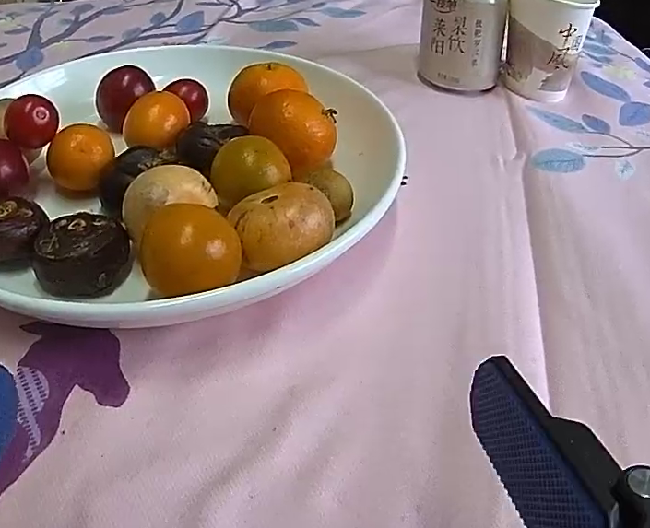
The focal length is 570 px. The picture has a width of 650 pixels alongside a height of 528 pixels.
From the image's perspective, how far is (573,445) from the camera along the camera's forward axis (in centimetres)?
8.7

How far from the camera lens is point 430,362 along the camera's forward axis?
0.216 meters

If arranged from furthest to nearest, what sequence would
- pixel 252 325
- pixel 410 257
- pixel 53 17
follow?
pixel 53 17 → pixel 410 257 → pixel 252 325

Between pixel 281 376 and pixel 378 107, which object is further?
pixel 378 107

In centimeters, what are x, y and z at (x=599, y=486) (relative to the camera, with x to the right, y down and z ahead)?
(4.4, 3.5, 7.7)

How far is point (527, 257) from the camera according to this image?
0.263m

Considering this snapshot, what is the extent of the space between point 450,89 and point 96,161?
0.886 ft

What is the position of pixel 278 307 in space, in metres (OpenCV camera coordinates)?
(-0.019, 0.018, 0.234)

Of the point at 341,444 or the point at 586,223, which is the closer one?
the point at 341,444

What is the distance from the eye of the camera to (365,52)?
17.76 inches

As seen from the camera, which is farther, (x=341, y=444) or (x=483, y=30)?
(x=483, y=30)

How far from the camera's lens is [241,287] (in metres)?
0.191

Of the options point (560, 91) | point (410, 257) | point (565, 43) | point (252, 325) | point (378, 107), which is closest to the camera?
point (252, 325)

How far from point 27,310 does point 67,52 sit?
0.353m

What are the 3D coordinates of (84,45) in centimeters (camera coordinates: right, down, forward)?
(-21.2, -19.4, 44.8)

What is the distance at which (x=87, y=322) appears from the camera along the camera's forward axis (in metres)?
0.190

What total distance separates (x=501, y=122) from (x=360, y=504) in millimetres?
284

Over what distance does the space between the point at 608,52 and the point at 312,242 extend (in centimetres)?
43.0

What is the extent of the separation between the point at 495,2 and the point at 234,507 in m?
0.358

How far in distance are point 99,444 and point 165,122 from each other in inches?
7.06

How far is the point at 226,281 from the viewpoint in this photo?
0.659ft

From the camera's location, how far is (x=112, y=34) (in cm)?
46.9

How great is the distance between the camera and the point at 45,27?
487 mm
